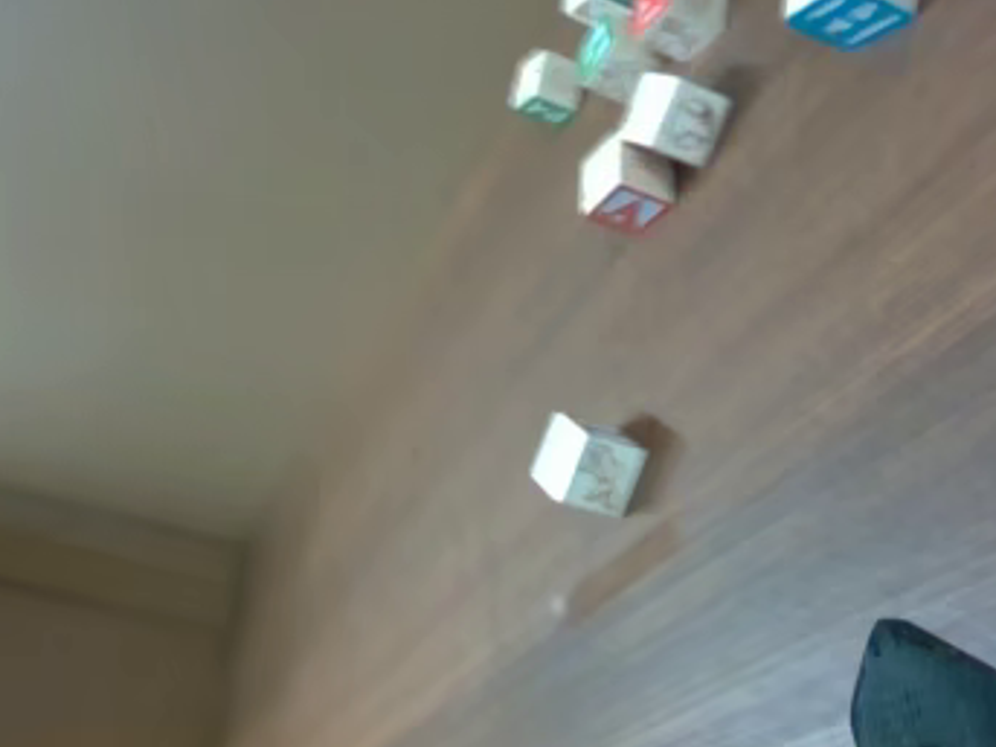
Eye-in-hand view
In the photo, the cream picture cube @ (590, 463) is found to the right of the gripper.
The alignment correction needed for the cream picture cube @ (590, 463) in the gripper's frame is 0.073 m right and 0.136 m down.
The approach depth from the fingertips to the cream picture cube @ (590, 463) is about 0.244 m.
